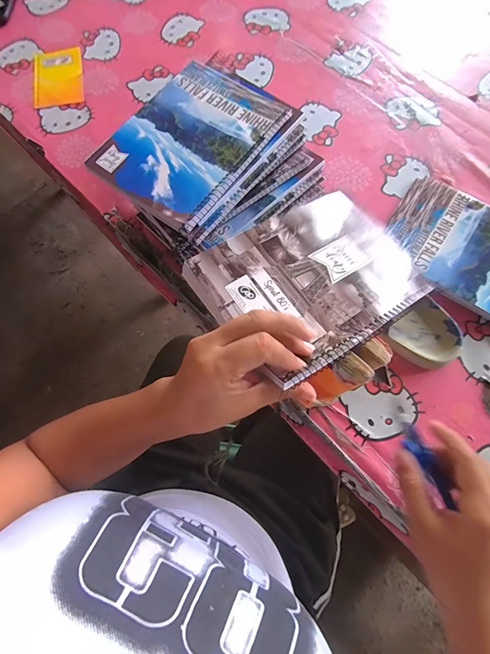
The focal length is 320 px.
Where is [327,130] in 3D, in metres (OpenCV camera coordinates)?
(0.129, -0.306, 0.500)

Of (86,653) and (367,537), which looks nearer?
(86,653)

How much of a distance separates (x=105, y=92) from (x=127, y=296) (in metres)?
0.89

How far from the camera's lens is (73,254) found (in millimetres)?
1433

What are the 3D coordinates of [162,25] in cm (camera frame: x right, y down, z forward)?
(-15.0, -54.9, 58.5)

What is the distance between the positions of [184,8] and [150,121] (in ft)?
1.37

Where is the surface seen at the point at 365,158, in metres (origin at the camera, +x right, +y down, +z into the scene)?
(0.182, -0.253, 0.483)

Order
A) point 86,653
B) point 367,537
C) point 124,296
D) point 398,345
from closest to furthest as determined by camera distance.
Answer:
point 86,653 < point 398,345 < point 367,537 < point 124,296

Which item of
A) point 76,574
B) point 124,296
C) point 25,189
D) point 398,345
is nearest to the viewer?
point 76,574

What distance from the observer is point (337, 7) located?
1.941 ft

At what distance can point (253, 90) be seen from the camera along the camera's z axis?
1.319 feet

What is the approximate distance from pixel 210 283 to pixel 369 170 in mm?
346

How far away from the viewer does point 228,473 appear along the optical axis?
0.48 m

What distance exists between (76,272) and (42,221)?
1.026 ft

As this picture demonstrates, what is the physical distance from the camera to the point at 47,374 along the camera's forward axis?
4.397 ft

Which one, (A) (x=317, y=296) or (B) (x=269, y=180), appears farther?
(B) (x=269, y=180)

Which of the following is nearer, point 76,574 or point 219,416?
point 76,574

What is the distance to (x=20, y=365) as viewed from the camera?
4.416 feet

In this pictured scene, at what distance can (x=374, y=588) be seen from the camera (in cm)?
104.2

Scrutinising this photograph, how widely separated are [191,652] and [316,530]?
1.134 ft

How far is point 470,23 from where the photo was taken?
0.58 meters

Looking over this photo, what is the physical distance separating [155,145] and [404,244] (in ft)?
1.08

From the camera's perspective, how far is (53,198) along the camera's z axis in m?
1.50
